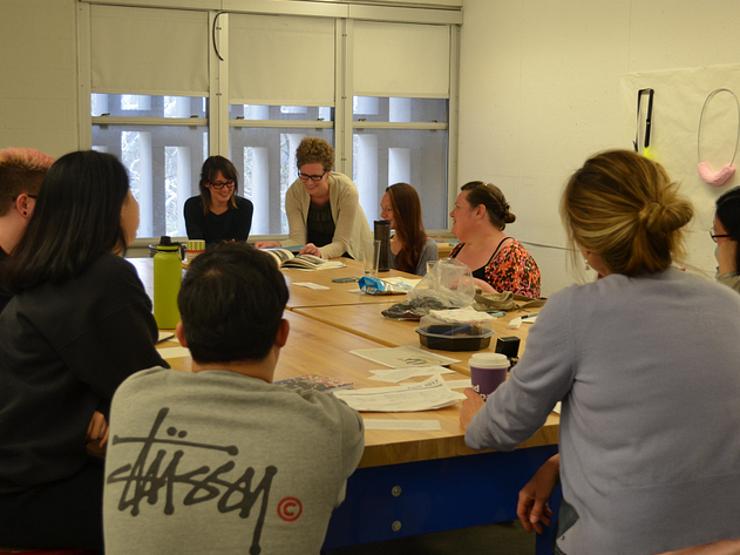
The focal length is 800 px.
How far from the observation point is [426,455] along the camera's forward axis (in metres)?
1.48

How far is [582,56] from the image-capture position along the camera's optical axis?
5610mm

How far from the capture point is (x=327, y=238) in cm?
491

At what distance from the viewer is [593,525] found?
48.2 inches

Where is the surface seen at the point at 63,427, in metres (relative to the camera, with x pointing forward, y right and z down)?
(1.47, -0.56, 0.28)

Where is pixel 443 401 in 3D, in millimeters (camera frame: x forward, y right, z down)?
(1702, 157, 264)

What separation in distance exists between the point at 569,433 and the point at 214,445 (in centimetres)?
59

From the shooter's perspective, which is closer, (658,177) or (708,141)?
(658,177)

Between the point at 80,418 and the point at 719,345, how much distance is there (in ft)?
3.64

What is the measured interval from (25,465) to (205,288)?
1.87 feet

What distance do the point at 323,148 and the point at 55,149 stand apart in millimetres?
2370

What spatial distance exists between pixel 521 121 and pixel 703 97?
6.07 feet

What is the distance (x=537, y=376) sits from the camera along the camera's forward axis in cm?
127

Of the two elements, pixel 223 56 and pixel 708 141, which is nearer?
pixel 708 141

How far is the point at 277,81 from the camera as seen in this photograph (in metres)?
6.45

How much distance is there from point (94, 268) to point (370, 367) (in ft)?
2.61

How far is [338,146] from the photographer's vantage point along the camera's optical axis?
673cm

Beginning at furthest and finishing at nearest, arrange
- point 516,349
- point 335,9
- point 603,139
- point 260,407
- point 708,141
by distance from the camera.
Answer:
point 335,9 → point 603,139 → point 708,141 → point 516,349 → point 260,407

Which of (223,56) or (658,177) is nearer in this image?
(658,177)

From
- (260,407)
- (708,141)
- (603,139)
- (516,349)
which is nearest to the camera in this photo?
(260,407)

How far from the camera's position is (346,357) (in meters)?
2.17

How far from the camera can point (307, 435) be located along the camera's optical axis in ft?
3.63

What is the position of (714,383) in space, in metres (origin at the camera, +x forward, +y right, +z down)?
(1.19, 0.51, 0.16)
